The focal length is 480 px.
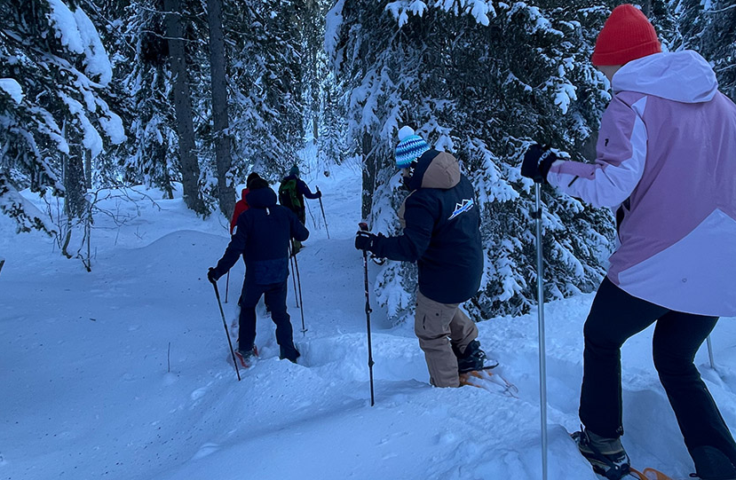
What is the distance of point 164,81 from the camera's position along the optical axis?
1375 cm

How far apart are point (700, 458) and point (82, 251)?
1175 centimetres

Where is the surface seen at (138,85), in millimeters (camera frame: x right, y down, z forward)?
(-6333, -4213, 13579)

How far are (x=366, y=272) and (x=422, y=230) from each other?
911 mm

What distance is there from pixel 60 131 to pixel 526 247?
18.7 feet

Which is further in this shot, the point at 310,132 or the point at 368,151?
the point at 310,132

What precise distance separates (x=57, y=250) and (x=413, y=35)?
30.4 ft

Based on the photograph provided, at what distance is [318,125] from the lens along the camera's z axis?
45460 mm

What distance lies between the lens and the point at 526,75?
6.54m

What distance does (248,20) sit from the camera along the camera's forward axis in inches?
486

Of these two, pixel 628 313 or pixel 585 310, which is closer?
pixel 628 313

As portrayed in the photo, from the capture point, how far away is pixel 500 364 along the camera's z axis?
4137 millimetres

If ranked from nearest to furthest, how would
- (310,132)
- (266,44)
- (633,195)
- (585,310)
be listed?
(633,195), (585,310), (266,44), (310,132)

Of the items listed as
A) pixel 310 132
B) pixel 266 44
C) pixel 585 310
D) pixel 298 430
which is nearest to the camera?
pixel 298 430

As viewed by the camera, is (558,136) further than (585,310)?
Yes

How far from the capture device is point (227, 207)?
1288cm

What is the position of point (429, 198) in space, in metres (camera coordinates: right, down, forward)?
(0.43, -0.28, 3.39)

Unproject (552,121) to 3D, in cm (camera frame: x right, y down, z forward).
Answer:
(258, -164, 683)

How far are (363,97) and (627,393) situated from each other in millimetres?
5268

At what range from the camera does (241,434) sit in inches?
143

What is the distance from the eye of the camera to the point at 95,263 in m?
10.1

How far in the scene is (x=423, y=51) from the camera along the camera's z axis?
21.4 ft

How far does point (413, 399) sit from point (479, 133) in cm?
419
